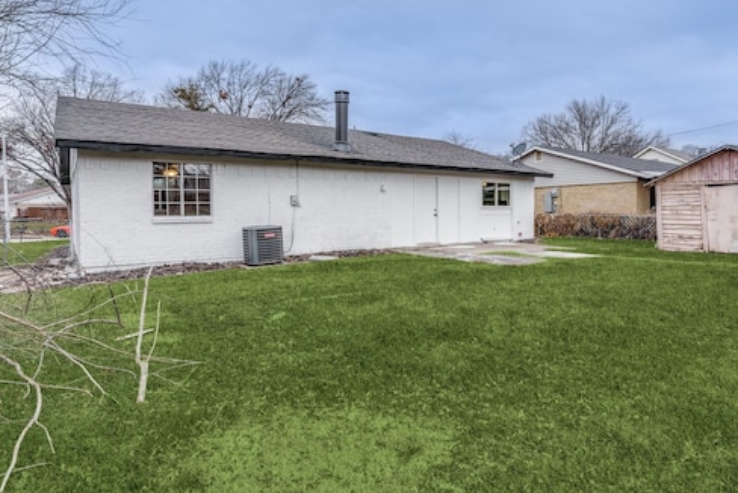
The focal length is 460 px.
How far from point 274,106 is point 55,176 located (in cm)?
1247

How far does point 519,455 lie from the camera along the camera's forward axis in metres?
2.29

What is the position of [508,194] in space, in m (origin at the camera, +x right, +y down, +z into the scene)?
(4.53, -1.70, 14.36)

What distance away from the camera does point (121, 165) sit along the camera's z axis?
8999mm

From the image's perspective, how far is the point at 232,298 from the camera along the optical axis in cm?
631

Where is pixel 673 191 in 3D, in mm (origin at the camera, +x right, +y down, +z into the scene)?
(8396, -1524, 11887)

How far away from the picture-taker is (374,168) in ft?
38.6

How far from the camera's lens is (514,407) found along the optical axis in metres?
2.81

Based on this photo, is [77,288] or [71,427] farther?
[77,288]

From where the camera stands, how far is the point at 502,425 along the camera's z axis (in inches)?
102

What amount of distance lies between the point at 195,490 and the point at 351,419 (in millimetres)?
901

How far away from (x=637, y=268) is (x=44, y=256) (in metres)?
13.6

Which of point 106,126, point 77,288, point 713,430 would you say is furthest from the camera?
point 106,126

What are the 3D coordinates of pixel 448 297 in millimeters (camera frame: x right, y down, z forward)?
(1066, 656, 6051)

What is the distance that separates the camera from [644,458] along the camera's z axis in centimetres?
219

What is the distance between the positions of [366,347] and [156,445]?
1884mm

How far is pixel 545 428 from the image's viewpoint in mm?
2537

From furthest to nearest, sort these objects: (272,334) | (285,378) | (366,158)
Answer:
(366,158), (272,334), (285,378)

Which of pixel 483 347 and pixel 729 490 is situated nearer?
pixel 729 490

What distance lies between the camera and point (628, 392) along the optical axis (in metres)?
2.94

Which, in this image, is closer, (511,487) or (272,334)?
(511,487)

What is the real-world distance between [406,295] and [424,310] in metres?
0.90

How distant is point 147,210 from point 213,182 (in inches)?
53.7
